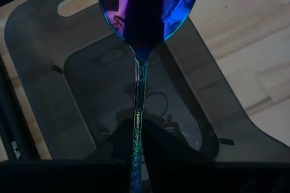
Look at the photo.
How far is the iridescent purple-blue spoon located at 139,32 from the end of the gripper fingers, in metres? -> 0.057 metres
